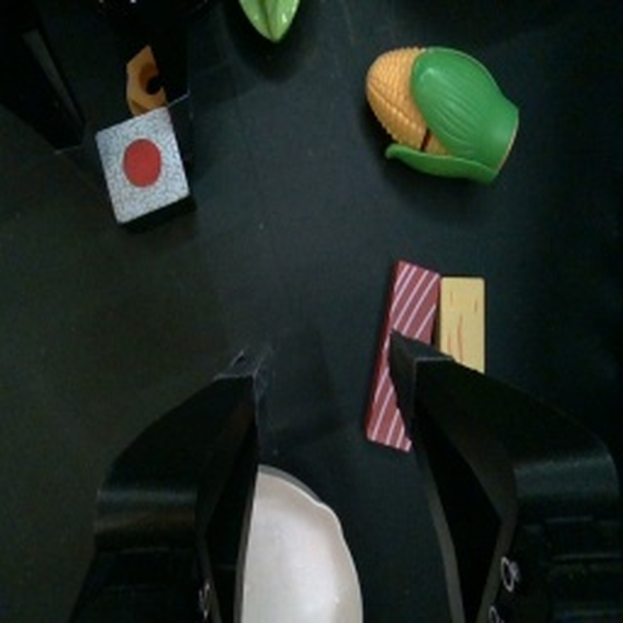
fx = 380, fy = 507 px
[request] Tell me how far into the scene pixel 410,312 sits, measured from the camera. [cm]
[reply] 21.0 cm
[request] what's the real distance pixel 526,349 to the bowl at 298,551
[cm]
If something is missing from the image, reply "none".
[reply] 15.3 cm
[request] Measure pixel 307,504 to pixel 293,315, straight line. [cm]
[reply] 7.4 cm
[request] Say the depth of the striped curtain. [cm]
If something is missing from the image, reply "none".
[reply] none
